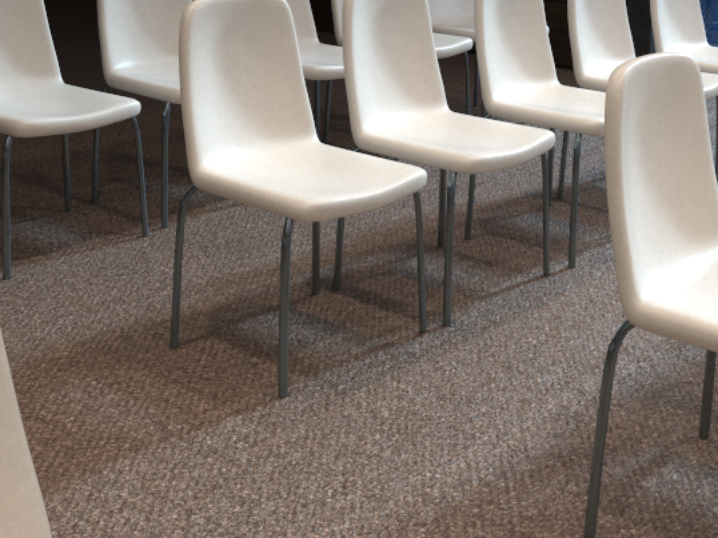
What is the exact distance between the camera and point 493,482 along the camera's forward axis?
8.29ft

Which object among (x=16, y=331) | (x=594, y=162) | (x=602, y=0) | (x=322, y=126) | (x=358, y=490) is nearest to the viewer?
(x=358, y=490)

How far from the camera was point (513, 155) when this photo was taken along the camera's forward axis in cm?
325

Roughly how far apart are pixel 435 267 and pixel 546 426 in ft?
3.45

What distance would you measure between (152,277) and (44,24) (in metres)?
1.00

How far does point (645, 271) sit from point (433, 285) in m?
1.38

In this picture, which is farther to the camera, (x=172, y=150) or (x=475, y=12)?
(x=172, y=150)

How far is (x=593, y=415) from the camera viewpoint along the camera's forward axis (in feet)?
9.16

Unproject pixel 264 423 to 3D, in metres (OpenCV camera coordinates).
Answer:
(-0.21, 0.34, 2.78)

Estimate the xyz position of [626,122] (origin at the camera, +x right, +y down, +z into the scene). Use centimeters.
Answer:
(50, -27, 217)

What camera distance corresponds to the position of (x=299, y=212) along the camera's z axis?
276cm

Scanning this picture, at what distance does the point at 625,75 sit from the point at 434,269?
64.4 inches

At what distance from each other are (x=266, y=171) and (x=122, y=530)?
102 cm

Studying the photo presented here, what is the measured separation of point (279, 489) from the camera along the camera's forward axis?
252 centimetres

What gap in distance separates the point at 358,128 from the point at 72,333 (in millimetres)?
939

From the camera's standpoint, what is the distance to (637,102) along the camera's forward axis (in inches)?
87.7

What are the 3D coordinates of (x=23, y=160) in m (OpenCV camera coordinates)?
(-1.35, -0.45, 4.89)

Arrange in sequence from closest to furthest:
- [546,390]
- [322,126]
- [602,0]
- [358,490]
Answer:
[358,490], [546,390], [602,0], [322,126]

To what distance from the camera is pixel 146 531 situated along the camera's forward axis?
239 cm

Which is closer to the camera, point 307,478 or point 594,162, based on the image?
point 307,478

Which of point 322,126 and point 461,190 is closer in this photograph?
point 461,190

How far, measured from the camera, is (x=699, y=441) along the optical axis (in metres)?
2.67

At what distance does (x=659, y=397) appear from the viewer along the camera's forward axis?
287 cm
